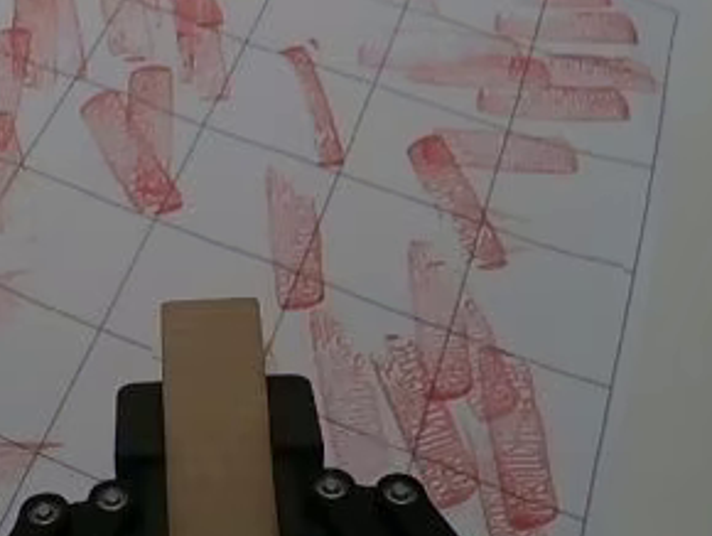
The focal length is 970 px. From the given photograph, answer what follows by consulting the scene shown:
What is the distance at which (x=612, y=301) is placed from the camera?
28.9 cm

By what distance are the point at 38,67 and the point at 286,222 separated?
9.0 cm

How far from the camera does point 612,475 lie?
27.5 centimetres

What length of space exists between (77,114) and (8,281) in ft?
0.183

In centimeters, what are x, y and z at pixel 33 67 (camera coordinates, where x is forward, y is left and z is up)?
(28.0, 9.8, 6.1)

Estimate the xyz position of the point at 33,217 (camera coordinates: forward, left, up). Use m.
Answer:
(0.263, 0.091, 0.014)

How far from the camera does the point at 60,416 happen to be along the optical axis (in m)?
0.246

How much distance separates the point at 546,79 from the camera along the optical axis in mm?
311

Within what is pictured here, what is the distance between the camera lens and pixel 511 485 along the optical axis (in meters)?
0.266

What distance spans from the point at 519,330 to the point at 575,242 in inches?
1.32

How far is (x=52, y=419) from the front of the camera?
9.67 inches

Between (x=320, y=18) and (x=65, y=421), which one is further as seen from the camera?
(x=320, y=18)

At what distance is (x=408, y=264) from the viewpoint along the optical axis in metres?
0.279

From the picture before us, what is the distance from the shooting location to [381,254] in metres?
0.279

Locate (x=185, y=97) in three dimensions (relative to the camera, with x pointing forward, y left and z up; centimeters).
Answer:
(28.7, 5.2, 5.2)

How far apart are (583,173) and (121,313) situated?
143 millimetres

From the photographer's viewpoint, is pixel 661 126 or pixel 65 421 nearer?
pixel 65 421

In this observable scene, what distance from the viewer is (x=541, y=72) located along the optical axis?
12.24 inches

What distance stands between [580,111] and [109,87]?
145mm

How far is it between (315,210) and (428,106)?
0.051m
